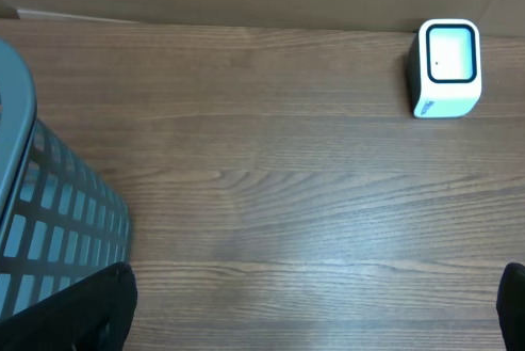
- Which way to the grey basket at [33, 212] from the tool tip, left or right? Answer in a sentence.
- With respect to the fingers, the grey basket at [33, 212] is located on the left.
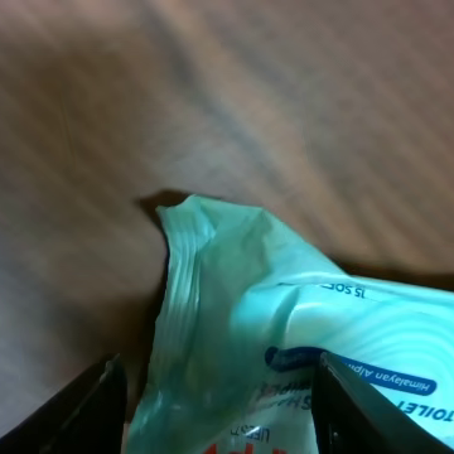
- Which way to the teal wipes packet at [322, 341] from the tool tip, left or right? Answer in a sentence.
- With respect to the fingers, the teal wipes packet at [322, 341] is located on the right.
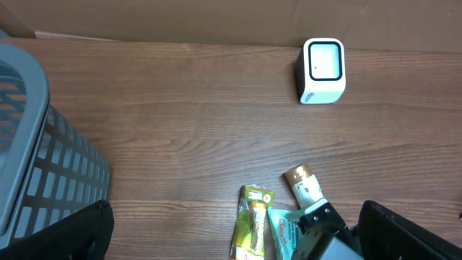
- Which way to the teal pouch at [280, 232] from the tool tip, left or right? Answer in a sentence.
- With respect to the fingers, the teal pouch at [280, 232] is located on the right.
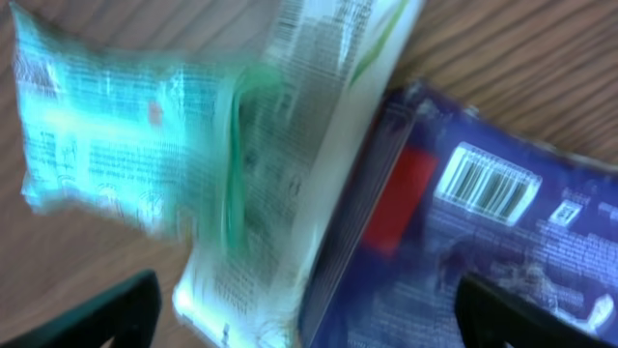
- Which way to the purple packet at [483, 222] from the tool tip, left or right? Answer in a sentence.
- With respect to the fingers, the purple packet at [483, 222] is located on the right.
